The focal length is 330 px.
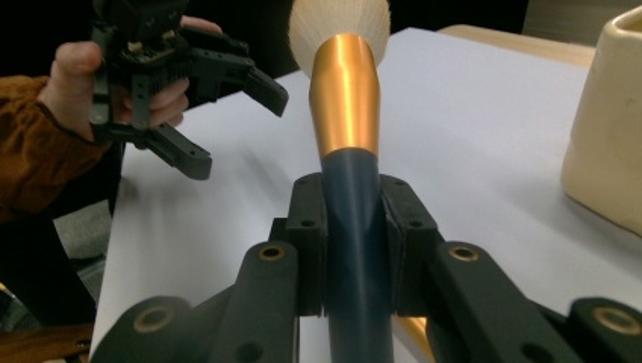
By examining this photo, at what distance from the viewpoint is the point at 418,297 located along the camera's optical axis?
2.97 inches

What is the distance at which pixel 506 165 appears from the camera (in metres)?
0.257

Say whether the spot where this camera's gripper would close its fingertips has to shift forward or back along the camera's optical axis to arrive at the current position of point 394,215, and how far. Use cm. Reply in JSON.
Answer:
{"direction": "back", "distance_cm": 3.4}

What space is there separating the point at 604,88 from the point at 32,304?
59.8cm

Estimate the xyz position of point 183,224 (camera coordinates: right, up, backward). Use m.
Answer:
(-0.121, -0.039, -0.290)

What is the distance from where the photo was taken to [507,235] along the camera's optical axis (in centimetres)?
20.8

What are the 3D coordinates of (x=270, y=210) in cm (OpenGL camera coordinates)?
(-4.2, -2.6, -27.9)

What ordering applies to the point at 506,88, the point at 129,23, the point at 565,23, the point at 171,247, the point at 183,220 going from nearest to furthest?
the point at 129,23 < the point at 171,247 < the point at 183,220 < the point at 506,88 < the point at 565,23

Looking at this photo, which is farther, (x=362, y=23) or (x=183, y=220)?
(x=183, y=220)

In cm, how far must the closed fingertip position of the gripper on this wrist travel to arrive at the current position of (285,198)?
18.0

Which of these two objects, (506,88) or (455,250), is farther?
(506,88)

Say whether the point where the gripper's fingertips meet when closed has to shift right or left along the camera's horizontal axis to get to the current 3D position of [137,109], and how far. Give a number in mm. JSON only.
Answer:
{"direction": "left", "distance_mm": 123}

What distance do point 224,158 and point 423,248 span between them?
0.323 m

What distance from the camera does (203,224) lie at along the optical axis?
284 mm

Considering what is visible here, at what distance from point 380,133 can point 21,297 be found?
1.563 ft

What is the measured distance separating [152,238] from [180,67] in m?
0.147

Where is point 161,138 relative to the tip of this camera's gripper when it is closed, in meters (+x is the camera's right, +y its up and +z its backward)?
(-0.106, 0.032, -0.087)

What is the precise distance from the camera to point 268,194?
0.296 m

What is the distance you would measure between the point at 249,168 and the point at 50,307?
33.4 cm

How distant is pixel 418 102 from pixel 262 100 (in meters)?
0.182

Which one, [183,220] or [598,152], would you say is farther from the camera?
[183,220]

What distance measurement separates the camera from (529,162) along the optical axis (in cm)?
25.4

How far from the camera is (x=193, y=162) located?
19.8 cm

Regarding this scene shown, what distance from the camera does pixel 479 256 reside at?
0.066 meters

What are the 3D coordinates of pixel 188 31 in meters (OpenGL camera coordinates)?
(-0.104, 0.118, -0.257)

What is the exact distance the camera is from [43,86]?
0.257 meters

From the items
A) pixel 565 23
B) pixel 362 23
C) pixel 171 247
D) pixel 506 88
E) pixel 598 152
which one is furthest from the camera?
pixel 565 23
